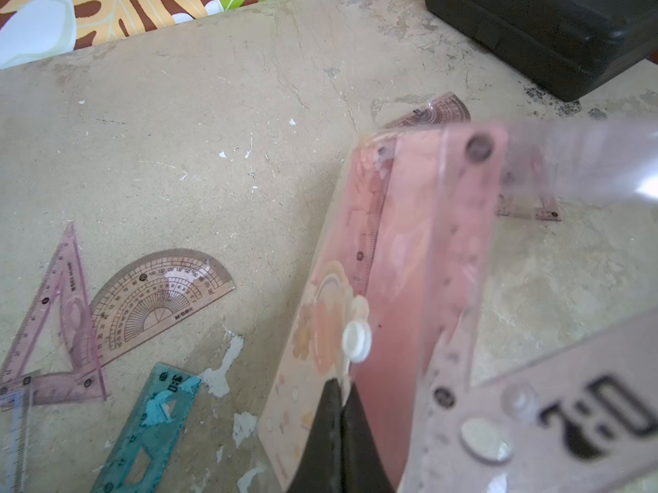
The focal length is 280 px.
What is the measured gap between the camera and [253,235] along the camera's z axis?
0.692 feet

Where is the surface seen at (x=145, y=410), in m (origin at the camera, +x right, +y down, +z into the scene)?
(-0.103, 0.086, 0.161)

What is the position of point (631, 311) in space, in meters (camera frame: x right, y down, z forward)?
(0.206, 0.041, 0.178)

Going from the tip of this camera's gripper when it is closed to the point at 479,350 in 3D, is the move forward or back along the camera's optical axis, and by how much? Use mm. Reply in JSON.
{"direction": "forward", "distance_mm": 75}

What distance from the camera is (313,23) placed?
351 millimetres

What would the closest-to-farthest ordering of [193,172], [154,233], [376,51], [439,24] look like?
[154,233], [193,172], [376,51], [439,24]

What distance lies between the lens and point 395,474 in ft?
0.28

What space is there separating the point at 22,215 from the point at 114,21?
28.2 cm

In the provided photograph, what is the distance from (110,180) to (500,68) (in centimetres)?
40.6

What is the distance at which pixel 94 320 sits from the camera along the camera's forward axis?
0.18 meters

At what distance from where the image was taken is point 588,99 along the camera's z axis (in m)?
0.28

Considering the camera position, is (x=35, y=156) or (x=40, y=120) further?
(x=40, y=120)

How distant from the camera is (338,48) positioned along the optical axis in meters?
0.32

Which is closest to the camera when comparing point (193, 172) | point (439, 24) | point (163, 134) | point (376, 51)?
point (193, 172)

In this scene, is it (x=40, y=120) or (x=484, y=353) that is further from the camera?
(x=40, y=120)

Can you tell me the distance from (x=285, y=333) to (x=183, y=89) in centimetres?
26.5

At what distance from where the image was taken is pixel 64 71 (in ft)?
1.02

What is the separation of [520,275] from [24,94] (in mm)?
485

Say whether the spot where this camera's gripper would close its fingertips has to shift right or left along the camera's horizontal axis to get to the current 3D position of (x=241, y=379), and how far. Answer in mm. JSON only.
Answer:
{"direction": "left", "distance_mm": 56}

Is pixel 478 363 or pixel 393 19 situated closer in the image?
pixel 478 363

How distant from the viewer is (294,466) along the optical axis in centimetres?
13.3

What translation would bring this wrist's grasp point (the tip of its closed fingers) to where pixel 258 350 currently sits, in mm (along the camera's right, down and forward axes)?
(-48, 11, 79)

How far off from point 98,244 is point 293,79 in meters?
0.23

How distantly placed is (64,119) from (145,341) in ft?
0.78

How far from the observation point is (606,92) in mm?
280

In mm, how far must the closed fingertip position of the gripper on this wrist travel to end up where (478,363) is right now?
114

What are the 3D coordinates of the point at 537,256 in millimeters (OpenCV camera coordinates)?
(155, 7, 198)
